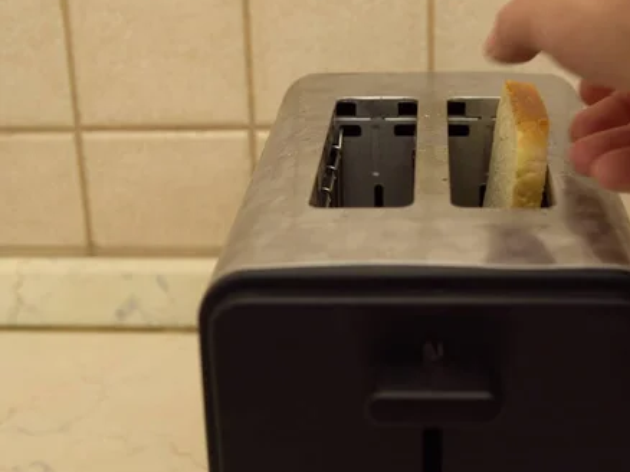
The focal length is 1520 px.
Prompt: Judging by the image, how wide do you think the ceramic tile @ 164,187 is? Answer in a sentence.
Response: The width of the ceramic tile @ 164,187 is 10.1 centimeters.

Prompt: As seen in the photo, which lies farther from the camera: the slice of bread or the ceramic tile @ 164,187? Answer in a sentence.
Response: Looking at the slice of bread and the ceramic tile @ 164,187, the one further back is the ceramic tile.

Prompt: What's the range from the camera to the toaster lever? Answer in a sentence.
Response: The toaster lever appears at a camera distance of 58.5 centimeters.

Prompt: Report the longest visible dimension of the toaster lever. Answer in a sentence.
Response: The longest visible dimension of the toaster lever is 4.8 centimeters.

